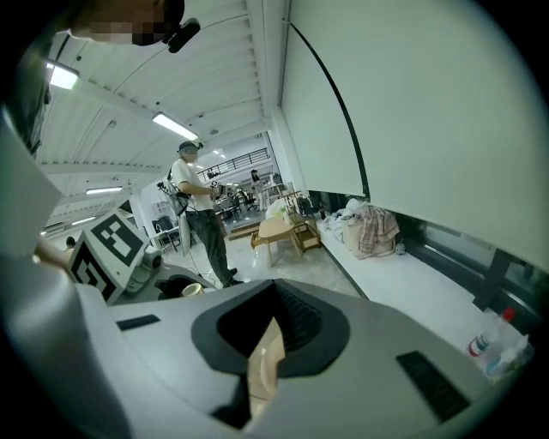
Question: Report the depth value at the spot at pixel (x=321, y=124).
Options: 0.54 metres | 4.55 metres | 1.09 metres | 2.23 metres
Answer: 1.09 metres

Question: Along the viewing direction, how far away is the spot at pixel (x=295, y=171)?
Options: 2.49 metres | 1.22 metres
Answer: 2.49 metres

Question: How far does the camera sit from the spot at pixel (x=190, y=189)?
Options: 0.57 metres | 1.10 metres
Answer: 1.10 metres

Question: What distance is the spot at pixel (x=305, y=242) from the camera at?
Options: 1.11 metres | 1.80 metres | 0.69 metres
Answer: 1.80 metres

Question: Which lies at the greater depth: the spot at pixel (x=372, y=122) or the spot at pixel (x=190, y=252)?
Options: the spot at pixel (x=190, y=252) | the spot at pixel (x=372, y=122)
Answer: the spot at pixel (x=190, y=252)

